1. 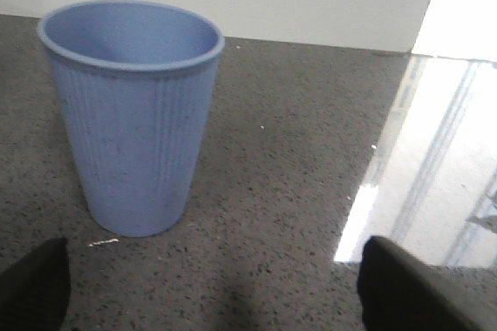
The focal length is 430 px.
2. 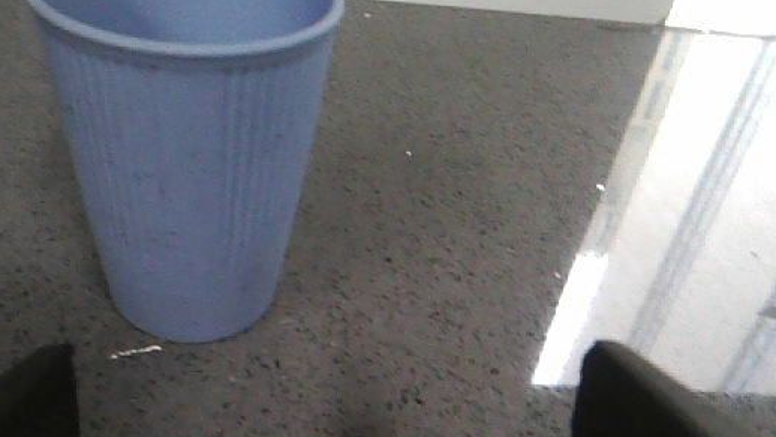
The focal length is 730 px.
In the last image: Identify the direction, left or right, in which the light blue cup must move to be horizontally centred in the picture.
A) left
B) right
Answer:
B)
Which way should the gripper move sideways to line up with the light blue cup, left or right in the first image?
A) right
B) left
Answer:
B)
